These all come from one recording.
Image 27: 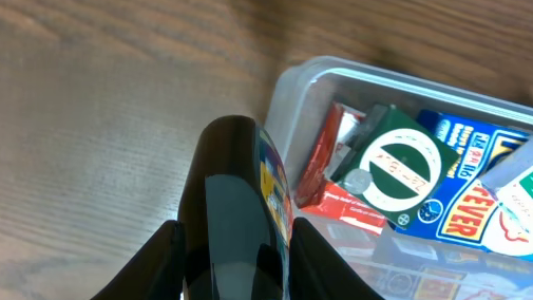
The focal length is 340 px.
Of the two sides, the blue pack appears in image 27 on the right.
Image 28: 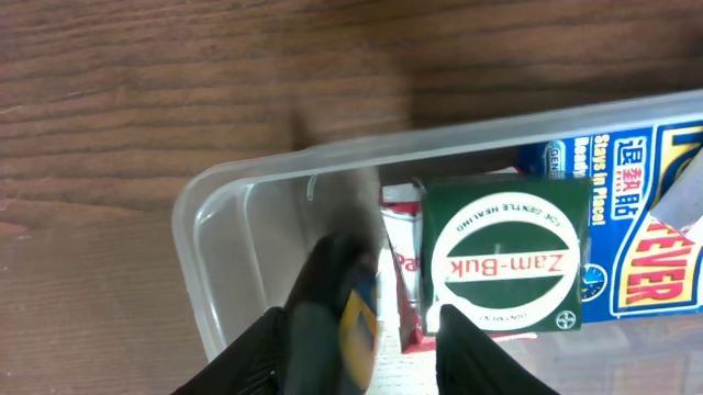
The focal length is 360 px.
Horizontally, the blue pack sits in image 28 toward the right.
